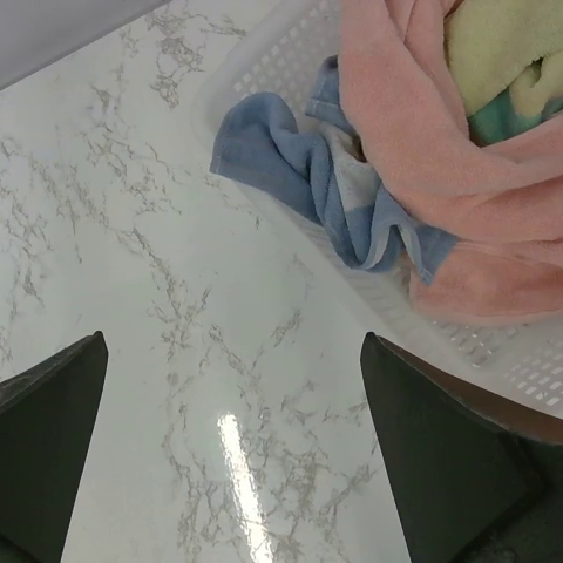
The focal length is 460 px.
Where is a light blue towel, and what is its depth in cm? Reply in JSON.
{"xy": [311, 170], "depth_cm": 34.1}
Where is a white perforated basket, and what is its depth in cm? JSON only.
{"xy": [553, 366], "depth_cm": 31.2}
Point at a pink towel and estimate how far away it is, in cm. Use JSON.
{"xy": [529, 196], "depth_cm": 30.2}
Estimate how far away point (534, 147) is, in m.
0.291
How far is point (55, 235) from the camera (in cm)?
52.3
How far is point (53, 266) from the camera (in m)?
0.517
